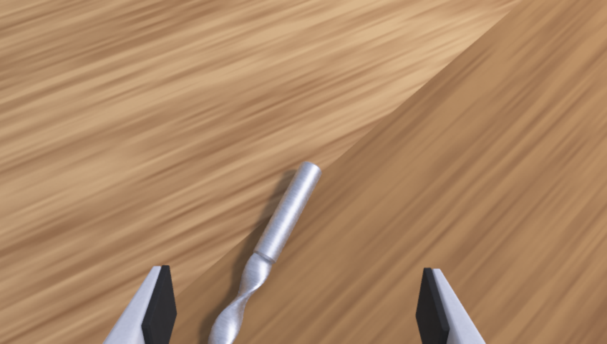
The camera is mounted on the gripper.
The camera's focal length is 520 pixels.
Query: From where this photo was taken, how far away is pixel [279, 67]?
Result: 251 millimetres
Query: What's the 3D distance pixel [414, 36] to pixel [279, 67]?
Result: 73 millimetres
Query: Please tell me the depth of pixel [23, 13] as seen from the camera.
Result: 245 millimetres
